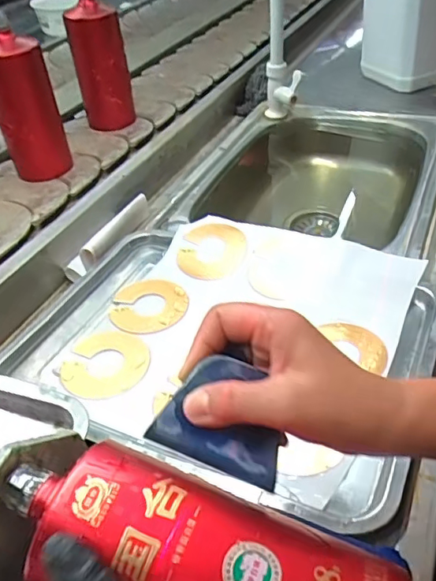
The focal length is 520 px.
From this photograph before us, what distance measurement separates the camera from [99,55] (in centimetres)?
84.9

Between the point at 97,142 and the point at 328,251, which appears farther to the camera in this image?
the point at 97,142

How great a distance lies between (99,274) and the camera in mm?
614

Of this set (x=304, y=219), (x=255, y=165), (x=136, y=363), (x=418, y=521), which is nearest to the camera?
(x=418, y=521)

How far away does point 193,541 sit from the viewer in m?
0.242

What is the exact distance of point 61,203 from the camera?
2.374 feet

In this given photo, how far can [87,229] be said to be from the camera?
2.299 ft

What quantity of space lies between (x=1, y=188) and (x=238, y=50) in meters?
0.681

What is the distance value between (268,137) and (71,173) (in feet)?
1.184

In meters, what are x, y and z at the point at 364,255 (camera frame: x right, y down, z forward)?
(0.158, -0.038, 0.558)

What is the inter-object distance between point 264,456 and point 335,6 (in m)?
1.354

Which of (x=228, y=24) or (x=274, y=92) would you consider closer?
(x=274, y=92)

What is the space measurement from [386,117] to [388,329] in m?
0.503

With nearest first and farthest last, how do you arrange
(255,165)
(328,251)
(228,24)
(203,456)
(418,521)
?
(203,456), (418,521), (328,251), (255,165), (228,24)

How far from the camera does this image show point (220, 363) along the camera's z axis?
0.295m

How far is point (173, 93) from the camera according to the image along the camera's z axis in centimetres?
101.5

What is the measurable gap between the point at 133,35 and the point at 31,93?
76.7 cm

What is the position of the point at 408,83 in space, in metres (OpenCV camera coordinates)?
(0.355, -0.385, 0.961)

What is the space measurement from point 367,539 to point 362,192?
0.595 m

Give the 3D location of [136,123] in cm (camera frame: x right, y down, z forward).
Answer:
(-14.2, -29.2, 92.5)

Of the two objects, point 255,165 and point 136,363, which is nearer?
point 136,363

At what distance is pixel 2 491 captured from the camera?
292 mm

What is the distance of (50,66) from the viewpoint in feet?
4.091
